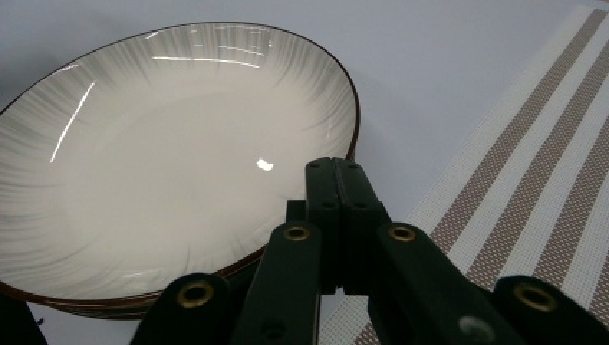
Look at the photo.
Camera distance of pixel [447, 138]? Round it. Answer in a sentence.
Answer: Pixel [447, 138] is at a depth of 0.20 m.
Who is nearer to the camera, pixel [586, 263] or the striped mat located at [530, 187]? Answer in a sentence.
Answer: For pixel [586, 263] versus the striped mat located at [530, 187], closer to the camera is pixel [586, 263].
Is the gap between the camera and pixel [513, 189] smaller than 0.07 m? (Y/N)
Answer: N
